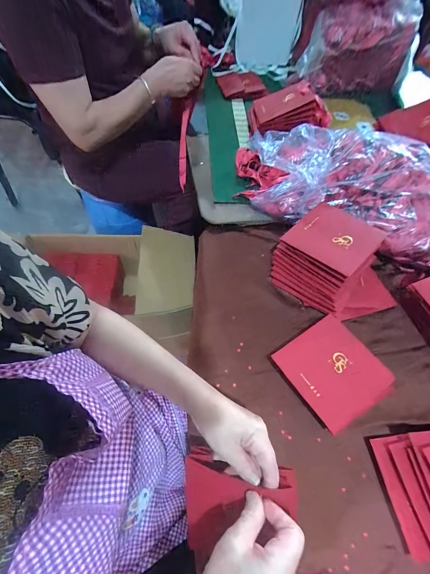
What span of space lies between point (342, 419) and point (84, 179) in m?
0.96

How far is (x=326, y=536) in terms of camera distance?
1.014 ft

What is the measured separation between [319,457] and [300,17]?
49.38 inches

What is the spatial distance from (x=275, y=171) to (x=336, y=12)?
60.6 centimetres

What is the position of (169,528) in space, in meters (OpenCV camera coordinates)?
(-0.071, 0.380, 0.350)

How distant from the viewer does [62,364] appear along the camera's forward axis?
0.24m

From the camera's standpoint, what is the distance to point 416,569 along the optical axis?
11.54 inches

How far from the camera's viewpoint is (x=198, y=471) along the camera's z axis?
28.3 centimetres

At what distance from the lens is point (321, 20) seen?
84.4 centimetres

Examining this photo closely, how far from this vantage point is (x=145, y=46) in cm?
69.2

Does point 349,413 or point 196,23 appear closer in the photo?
point 349,413

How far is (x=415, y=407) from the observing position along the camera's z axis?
1.318 ft

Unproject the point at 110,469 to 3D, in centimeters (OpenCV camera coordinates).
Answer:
(-11.6, 20.5, 25.4)

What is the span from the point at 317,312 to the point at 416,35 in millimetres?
940

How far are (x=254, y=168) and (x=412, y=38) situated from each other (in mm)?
667

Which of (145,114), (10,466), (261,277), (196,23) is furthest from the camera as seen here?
(196,23)

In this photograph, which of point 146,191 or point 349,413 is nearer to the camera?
point 349,413

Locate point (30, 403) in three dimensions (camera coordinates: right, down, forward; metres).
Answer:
(-0.170, 0.109, 0.215)

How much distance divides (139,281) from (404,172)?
85.3cm

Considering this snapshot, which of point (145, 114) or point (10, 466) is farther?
point (145, 114)

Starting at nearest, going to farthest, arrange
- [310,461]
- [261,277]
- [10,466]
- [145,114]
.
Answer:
[10,466]
[310,461]
[261,277]
[145,114]

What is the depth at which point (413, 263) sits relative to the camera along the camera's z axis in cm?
52.4

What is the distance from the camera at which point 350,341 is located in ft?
1.42
